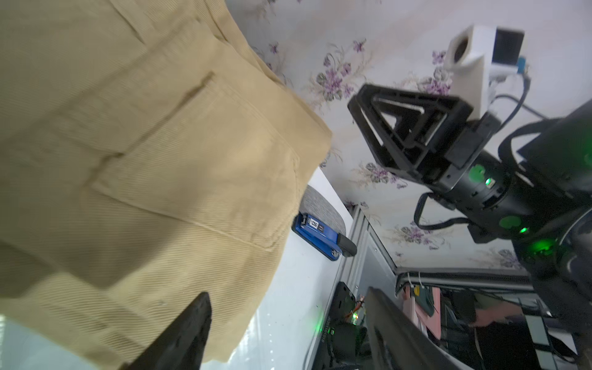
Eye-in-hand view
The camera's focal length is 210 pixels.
Along the viewing direction, how far away is pixel (356, 168)? [cm]
=> 55.3
What's the difference between how far pixel (406, 256) is and how far pixel (465, 158) is from the camera? [cm]
=> 48.5
Pixel (69, 31) is it farther from camera than pixel (51, 357)?
=> No
Does pixel (179, 155) appear deeper in the image than pixel (514, 276)?
=> No
Can you estimate how far pixel (406, 256) is from pixel (179, 155)? [cm]
=> 71.9
What is the direct line distance between pixel (465, 158) and pixel (69, 31)? [cm]
=> 29.2
